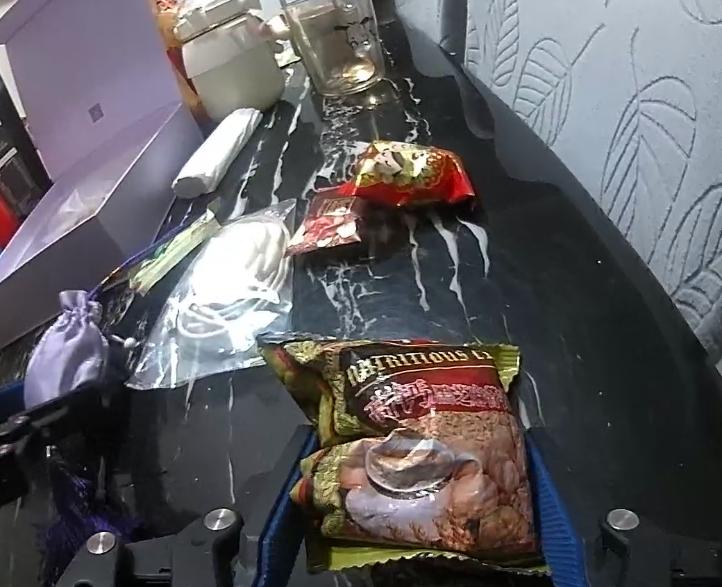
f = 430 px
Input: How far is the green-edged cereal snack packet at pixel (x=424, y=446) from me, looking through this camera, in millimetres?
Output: 87 mm
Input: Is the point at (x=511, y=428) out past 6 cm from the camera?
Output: Yes
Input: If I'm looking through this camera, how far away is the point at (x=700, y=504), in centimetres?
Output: 8.6 cm
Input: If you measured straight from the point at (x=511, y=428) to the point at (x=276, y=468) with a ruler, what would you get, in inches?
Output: 2.2 in
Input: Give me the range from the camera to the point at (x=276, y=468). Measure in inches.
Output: 3.7 in
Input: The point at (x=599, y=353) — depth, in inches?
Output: 5.3 in
